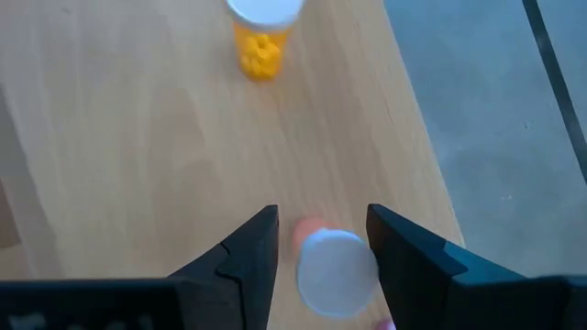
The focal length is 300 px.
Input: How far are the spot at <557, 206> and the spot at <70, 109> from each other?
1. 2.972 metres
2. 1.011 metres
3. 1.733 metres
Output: 3. 1.733 metres
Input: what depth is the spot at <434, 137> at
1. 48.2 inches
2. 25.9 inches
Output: 1. 48.2 inches
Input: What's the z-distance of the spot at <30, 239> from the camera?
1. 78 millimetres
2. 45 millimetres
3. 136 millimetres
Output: 3. 136 millimetres
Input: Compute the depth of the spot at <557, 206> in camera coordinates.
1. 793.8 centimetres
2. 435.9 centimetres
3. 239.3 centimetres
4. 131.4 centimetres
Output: 4. 131.4 centimetres
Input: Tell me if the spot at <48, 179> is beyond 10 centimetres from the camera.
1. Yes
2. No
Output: 1. Yes
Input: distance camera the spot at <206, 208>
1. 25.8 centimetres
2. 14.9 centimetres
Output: 2. 14.9 centimetres
